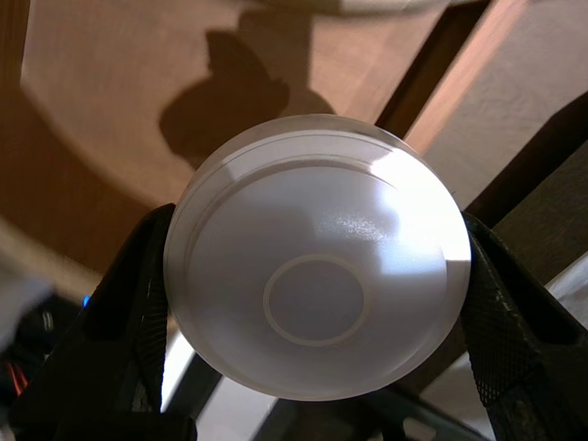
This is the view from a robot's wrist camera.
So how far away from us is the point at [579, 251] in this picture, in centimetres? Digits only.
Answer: 52.4
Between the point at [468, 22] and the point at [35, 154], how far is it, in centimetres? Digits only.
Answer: 27.6
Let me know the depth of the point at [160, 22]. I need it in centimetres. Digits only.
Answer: 26.0
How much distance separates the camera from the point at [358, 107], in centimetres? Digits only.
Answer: 27.0
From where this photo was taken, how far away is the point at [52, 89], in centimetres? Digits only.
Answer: 28.1
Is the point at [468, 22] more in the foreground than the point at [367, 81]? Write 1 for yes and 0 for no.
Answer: 1
